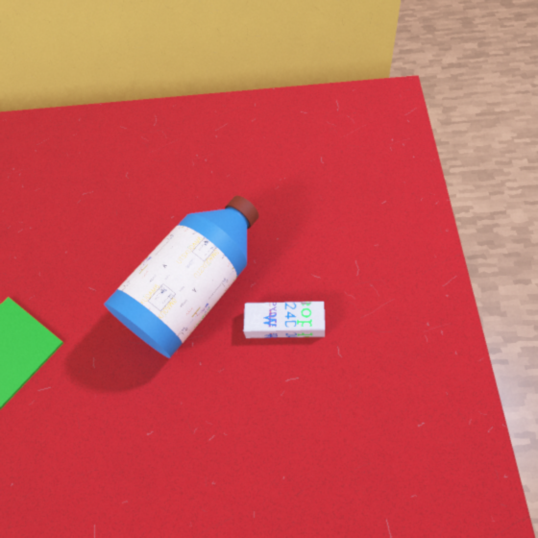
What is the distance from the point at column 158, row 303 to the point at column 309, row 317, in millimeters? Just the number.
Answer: 125
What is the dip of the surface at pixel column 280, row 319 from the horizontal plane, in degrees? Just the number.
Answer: 0
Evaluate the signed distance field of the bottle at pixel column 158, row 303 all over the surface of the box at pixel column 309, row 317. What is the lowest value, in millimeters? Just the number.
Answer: 20
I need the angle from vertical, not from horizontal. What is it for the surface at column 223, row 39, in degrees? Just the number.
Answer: 0
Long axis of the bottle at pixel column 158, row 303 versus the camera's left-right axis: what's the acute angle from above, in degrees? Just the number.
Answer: 54
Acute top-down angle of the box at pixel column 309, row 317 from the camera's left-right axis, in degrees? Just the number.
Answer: 1
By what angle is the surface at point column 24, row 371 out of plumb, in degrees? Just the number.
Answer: 90
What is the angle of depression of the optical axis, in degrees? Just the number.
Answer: 60
